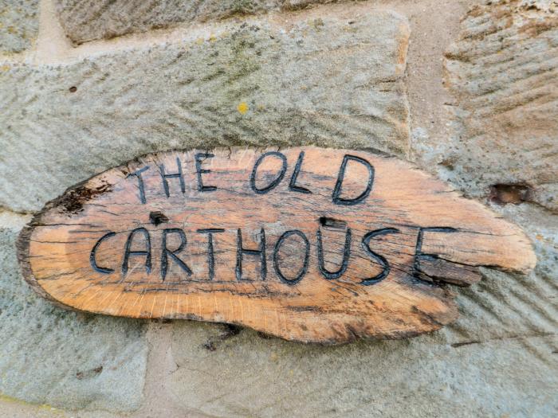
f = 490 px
Relative to the camera, the weathered wood plank sits at a depth of 51.7 cm.
At full length, the weathered wood plank measures close to 54.0 cm.
